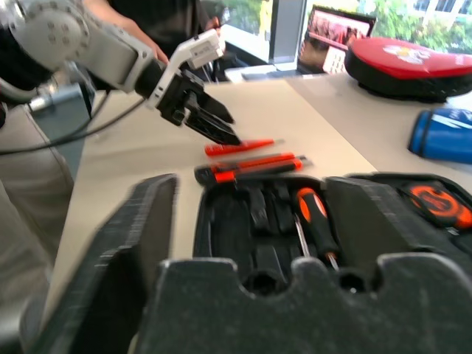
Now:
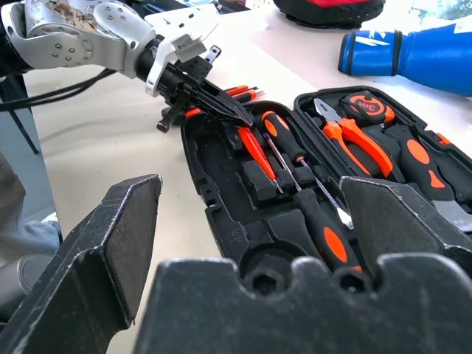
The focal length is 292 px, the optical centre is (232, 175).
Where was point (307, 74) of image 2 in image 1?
[367, 150]
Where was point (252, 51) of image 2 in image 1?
[311, 117]
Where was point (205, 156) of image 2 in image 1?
[221, 229]
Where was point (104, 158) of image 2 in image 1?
hidden
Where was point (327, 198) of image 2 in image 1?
hidden
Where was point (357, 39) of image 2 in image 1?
[435, 118]
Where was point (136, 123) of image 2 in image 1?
hidden
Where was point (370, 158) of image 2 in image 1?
hidden
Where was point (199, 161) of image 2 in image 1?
[212, 234]
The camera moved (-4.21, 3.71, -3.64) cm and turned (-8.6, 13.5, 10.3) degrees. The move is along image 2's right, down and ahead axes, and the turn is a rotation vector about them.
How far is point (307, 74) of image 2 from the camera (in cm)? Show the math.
In image 1: (367, 150)
Lens distortion: small
Without the rotation = (367, 150) rotated by (8.6, -13.5, -10.3) degrees = (283, 92)
Disparity in x = 283 − 307 = -24 px
Pixels from centre = 283 − 232 = 51 px
Depth = (focal length × move right − pixels from centre × move ahead) ÷ disparity = (292 × (-4.21) − 51 × (-3.64)) ÷ (-24) = (-1229.32 − (-185.64)) ÷ (-24) = -1043.68 ÷ (-24) = 43.5 cm
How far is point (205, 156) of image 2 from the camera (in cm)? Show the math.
In image 1: (221, 229)
Lens distortion: small
Without the rotation = (221, 229) rotated by (8.6, -13.5, -10.3) degrees = (157, 193)
Disparity in x = 157 − 205 = -48 px
Pixels from centre = 157 − 232 = -75 px
Depth = (focal length × move right − pixels from centre × move ahead) ÷ disparity = (292 × (-4.21) − (-75) × (-3.64)) ÷ (-48) = (-1229.32 − 273) ÷ (-48) = -1502.32 ÷ (-48) = 31.3 cm
